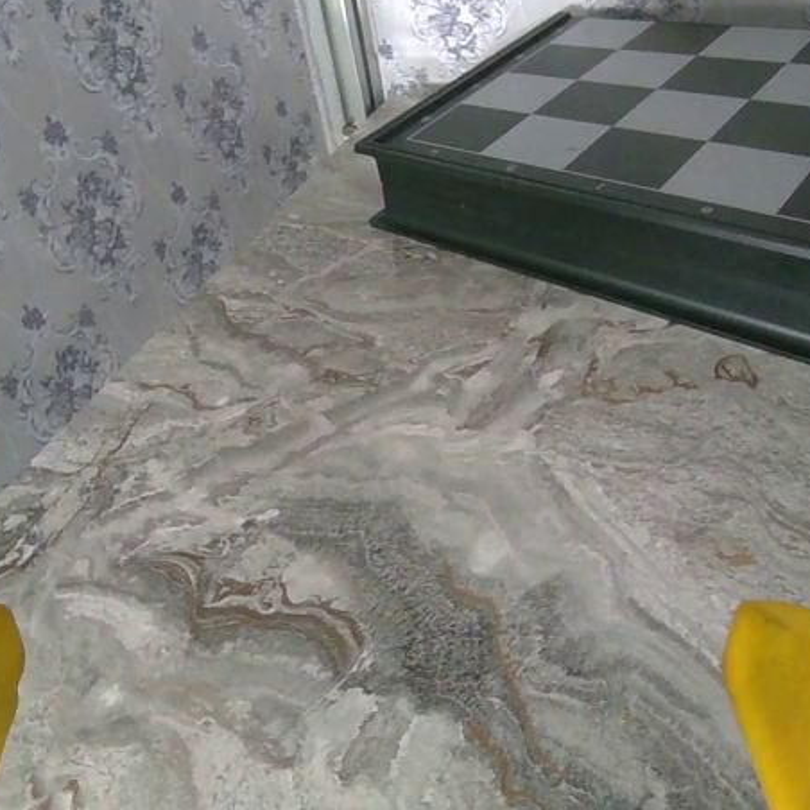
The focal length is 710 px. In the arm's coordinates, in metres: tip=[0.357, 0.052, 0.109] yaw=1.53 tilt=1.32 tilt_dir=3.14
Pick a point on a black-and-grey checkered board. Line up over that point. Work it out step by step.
Black-and-grey checkered board: pixel (789, 124)
Spot straight below the gripper: below the image
Gap right in the image ~ 0.160 m
Gap up in the image ~ 0.221 m
Image right, in the arm's axes = (cos(yaw), sin(yaw)) = (cos(1.53), sin(1.53)) = (0.041, 0.999)
Image up, in the arm's axes = (-sin(yaw), cos(yaw)) = (-0.999, 0.041)
Move = gap right * image right + gap up * image up = 0.160 * (0.041, 0.999) + 0.221 * (-0.999, 0.041) = (-0.214, 0.169) m
Target = tip + move = (0.357, 0.052) + (-0.214, 0.169) = (0.143, 0.221) m
Length of the move = sqrt((-0.214)**2 + 0.169**2) = 0.273 m
Lined up before the move (within 0.02 m)? 0.273 >= 0.02, so no
